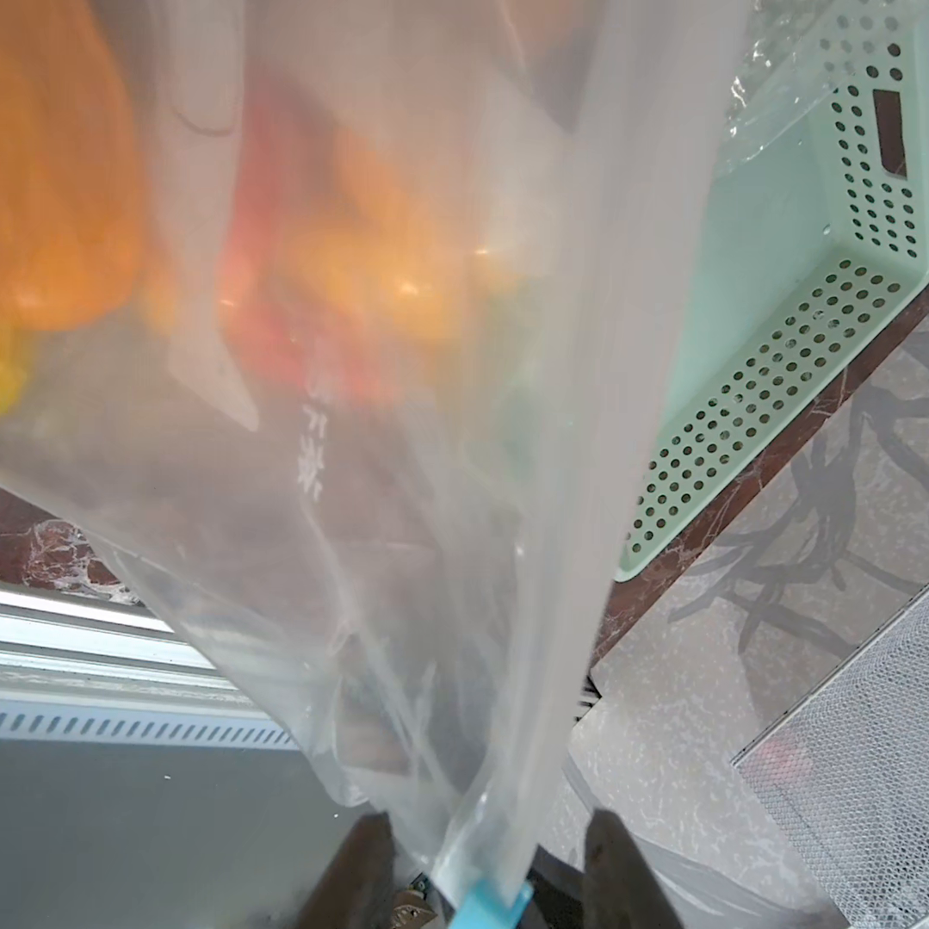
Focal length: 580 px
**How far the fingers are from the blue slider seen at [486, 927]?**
2.1 cm

